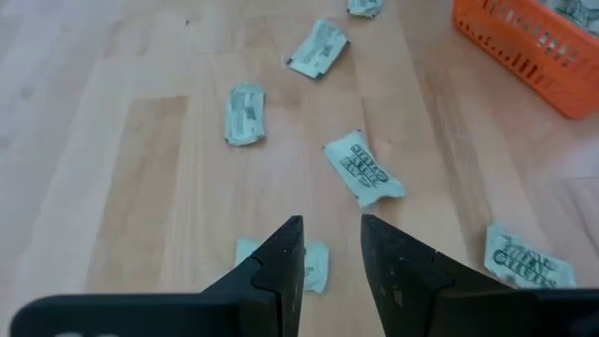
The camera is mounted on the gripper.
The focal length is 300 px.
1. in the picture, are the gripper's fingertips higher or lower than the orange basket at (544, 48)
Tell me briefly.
In the picture, the gripper's fingertips appear lower than the orange basket at (544, 48).
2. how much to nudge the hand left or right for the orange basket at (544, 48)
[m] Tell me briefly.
0.147 m right, approximately.
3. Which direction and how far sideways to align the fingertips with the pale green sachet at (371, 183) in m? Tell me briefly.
Roughly 0.034 m right.
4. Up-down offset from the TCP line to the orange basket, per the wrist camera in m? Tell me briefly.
Just 0.064 m up.
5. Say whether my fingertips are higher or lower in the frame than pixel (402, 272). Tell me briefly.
In the frame, the fingertips appear higher than pixel (402, 272).
